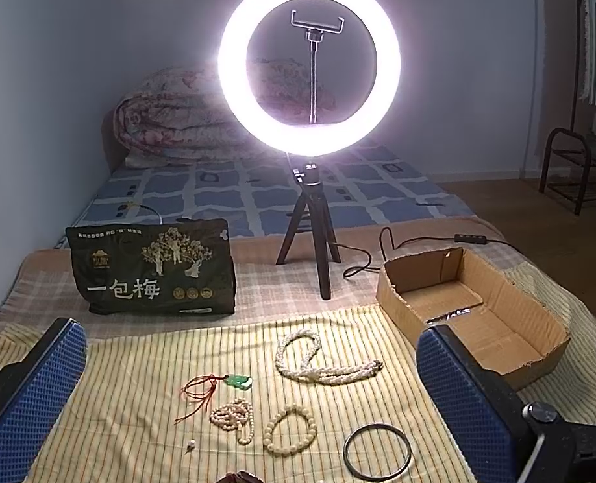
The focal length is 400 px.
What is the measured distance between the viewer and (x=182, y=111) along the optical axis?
1214 mm

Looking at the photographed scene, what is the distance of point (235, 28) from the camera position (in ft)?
1.468

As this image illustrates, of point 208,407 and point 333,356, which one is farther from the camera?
point 333,356

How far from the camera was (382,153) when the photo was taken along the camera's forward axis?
145.1cm

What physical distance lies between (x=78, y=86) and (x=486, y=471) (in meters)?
1.198

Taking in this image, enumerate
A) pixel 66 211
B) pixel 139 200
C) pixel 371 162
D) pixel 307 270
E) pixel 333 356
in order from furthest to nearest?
pixel 371 162 > pixel 139 200 > pixel 66 211 > pixel 307 270 > pixel 333 356

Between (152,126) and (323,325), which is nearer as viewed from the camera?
(323,325)

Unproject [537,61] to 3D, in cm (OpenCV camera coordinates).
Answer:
(145.1, -100.3, 188.4)

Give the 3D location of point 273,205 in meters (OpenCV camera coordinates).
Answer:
(-0.062, -0.089, 0.995)

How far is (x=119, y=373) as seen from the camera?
0.449 meters

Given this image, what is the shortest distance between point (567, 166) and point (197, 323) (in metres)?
2.596

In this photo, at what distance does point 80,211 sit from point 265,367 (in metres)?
0.766

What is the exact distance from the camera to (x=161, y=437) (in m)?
0.374

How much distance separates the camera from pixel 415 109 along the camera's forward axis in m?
1.913

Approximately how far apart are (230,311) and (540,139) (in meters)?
2.341

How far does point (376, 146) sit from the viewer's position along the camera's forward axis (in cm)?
153.5

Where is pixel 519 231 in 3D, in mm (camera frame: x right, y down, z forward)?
(983, -28, 1584)

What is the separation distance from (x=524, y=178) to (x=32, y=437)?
262.7 centimetres

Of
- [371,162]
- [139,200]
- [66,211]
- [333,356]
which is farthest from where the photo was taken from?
[371,162]

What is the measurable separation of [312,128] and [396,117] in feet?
4.965

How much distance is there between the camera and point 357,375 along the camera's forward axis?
0.466m

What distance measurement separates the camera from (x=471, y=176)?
2149 mm

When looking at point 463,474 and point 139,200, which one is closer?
point 463,474
